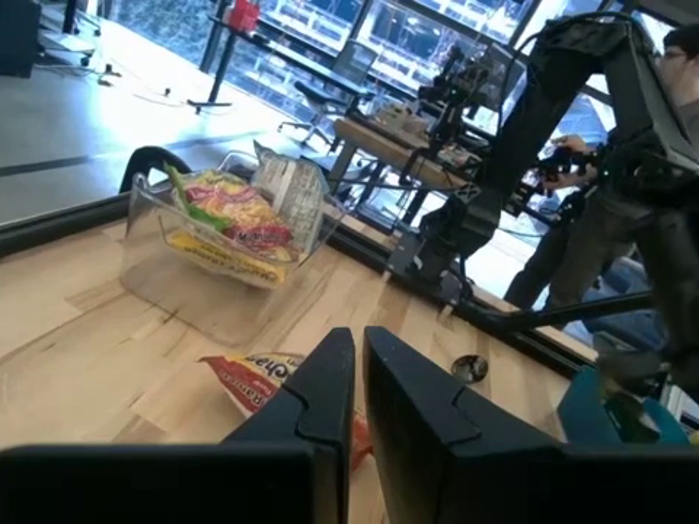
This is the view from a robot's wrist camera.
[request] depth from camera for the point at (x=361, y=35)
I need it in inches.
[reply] 171.8
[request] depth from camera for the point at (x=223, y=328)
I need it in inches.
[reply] 17.2
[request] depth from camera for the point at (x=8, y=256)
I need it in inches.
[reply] 15.9
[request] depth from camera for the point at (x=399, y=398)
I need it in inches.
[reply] 3.0
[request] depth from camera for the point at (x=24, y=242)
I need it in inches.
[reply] 16.5
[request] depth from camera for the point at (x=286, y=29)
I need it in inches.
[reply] 176.1
